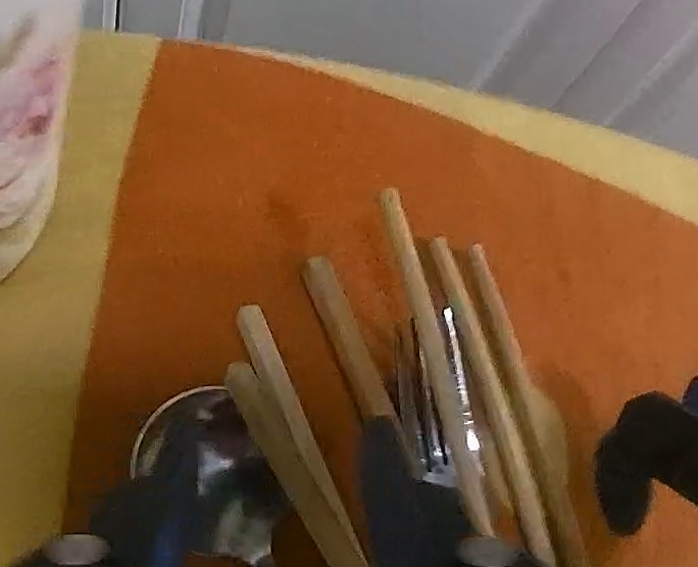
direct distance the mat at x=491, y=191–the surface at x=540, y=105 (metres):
0.46
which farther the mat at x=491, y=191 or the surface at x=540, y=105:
surface at x=540, y=105
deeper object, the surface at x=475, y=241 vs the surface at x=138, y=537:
surface at x=475, y=241
